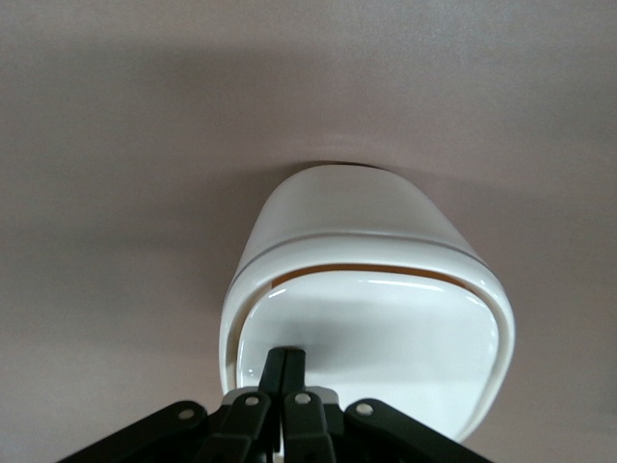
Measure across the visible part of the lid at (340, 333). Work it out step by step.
Physical size ≈ 10.7 cm
Opposite edges: (251, 311), (491, 370)
Size in pixels = √((491 - 251)² + (370 - 311)²) = 247 px
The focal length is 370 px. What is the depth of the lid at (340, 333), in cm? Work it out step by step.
Depth = focal length × physical size / size in pixels = 370 × 10.7 / 247 = 16.0 cm
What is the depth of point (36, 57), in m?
0.235
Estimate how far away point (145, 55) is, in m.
0.233
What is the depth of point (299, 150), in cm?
25.8
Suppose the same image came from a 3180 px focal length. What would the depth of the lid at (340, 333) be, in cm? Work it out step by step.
Depth = focal length × physical size / size in pixels = 3180 × 10.7 / 247 = 137.8 cm
